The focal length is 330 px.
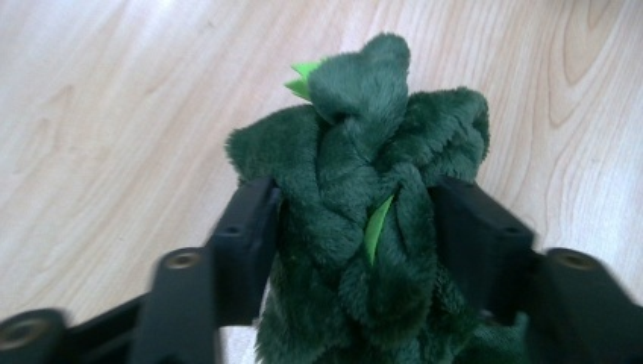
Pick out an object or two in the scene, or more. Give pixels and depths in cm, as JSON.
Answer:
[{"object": "plush toy", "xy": [364, 220], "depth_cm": 8.6}]

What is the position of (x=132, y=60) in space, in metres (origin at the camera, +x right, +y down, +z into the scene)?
(-0.117, -0.076, 0.203)

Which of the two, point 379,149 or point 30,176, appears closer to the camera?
point 379,149

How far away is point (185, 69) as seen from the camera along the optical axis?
0.20m

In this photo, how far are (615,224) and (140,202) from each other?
0.25m

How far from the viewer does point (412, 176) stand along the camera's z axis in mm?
87

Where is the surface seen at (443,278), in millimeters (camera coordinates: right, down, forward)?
(33, 26, 88)

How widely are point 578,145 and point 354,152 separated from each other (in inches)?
6.06

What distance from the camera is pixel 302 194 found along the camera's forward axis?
0.292 ft

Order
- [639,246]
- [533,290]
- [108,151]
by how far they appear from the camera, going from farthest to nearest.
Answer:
[108,151], [639,246], [533,290]

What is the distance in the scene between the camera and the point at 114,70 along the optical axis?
7.97 inches

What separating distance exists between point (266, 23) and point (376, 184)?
158mm

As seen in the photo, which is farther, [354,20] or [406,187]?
[354,20]

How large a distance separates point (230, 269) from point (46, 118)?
204mm

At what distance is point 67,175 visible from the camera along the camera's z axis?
0.19 m

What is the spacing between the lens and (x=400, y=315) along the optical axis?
8.0cm

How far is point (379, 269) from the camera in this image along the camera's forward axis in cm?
8.2

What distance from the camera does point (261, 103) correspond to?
0.19 meters
